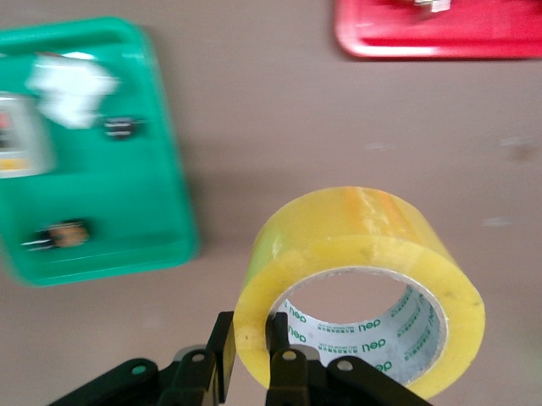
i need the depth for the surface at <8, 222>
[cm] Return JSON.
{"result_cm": 45.0}

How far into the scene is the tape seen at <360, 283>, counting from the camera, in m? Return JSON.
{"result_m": 0.548}

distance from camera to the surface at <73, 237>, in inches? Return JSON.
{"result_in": 18.1}

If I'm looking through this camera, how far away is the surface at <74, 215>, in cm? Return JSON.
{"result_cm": 47.6}

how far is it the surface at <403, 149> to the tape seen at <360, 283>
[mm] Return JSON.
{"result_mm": 229}

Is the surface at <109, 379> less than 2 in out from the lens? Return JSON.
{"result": false}

